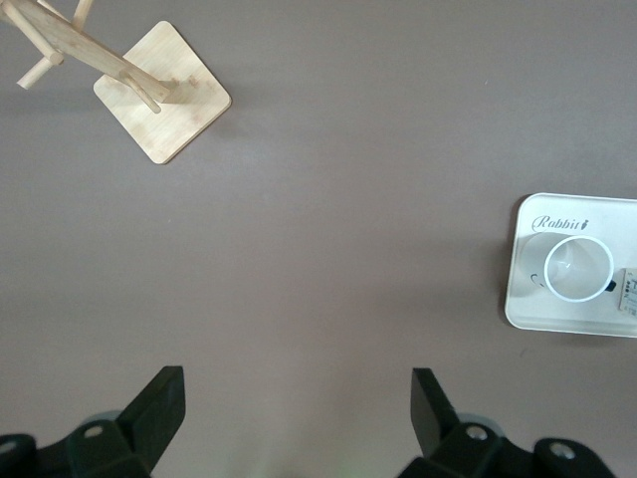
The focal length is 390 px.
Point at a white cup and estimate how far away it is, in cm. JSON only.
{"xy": [573, 266], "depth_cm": 59.1}
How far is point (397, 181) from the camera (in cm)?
61.3
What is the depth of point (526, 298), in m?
0.623
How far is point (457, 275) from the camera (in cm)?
62.8
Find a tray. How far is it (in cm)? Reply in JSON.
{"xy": [607, 219], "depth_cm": 60.5}
